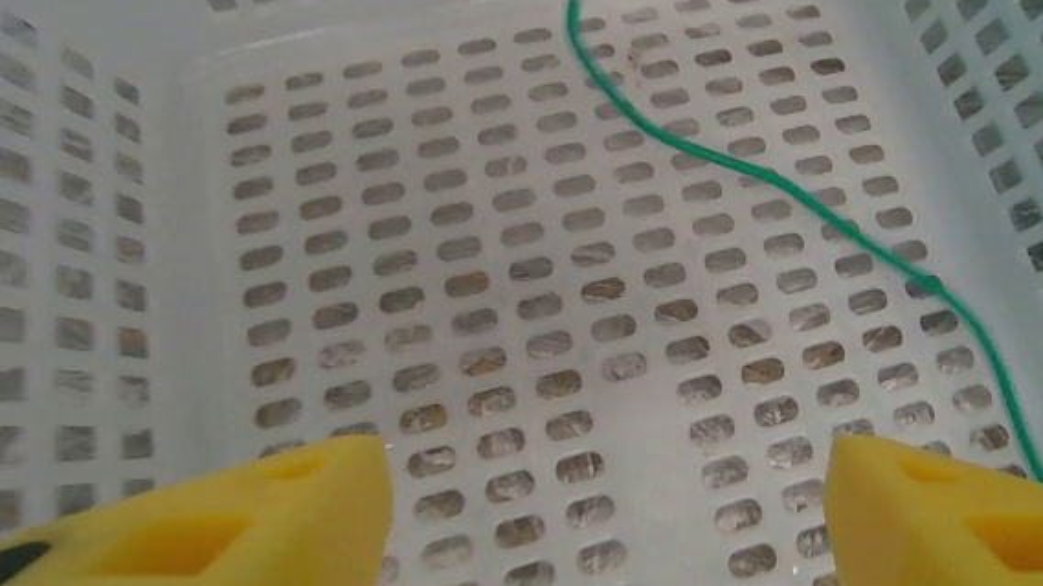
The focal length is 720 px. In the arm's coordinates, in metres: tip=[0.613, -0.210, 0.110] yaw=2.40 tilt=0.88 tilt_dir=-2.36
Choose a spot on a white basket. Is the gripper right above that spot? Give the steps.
White basket: pixel (324, 193)
Where the gripper would land: (589, 502)
Error right in the picture ≈ -0.068 m
Error up in the picture ≈ 0.072 m
Picture right, in the arm's axes = (cos(yaw), sin(yaw)) = (cos(2.40), sin(2.40)) = (-0.737, 0.675)
Picture up, in the arm's axes = (-sin(yaw), cos(yaw)) = (-0.675, -0.737)
Move = error right × picture right + error up × picture up = -0.068 × (-0.737, 0.675) + 0.072 × (-0.675, -0.737) = (0.002, -0.099) m
New position = tip + move = (0.613, -0.210) + (0.002, -0.099) = (0.615, -0.309) m
Distance to move = √(0.002² + (-0.099)²) = 0.099 m
Lined up (within 0.02 m)? 0.099 ≥ 0.02, so no
